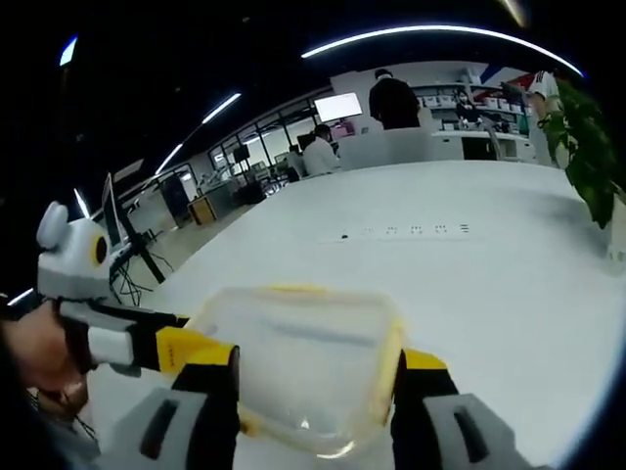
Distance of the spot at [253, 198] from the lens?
approx. 4.78 m
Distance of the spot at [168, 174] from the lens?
approx. 4.83 m
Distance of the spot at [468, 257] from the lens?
approx. 0.22 m
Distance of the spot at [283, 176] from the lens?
approx. 4.88 m
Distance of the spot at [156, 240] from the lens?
approx. 4.80 m
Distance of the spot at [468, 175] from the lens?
approx. 0.47 m
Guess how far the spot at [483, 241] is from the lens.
approx. 0.23 m
